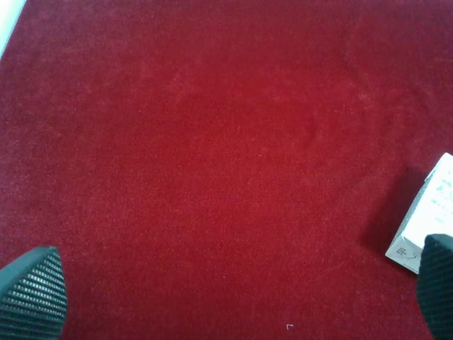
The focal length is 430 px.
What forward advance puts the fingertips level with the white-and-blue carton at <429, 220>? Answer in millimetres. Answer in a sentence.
The forward distance from the fingertips along the gripper's axis to the white-and-blue carton at <429, 220> is 218 mm.
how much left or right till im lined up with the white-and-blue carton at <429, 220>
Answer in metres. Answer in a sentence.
The sideways correction needed to align the end effector with the white-and-blue carton at <429, 220> is 0.168 m right.
